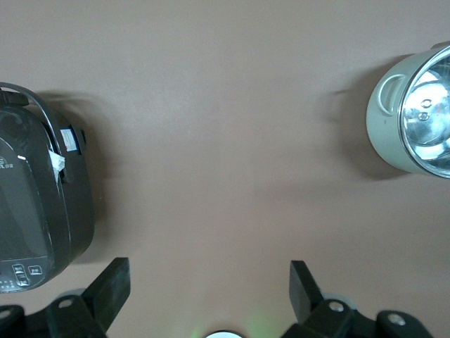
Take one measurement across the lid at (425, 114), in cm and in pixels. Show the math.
Physical size ≈ 18.0 cm
Opposite edges: (425, 63), (425, 169)
Size in pixels = 169 − 63 = 106 px
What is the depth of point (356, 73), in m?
0.589
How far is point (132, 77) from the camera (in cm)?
59.8
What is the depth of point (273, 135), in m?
0.615
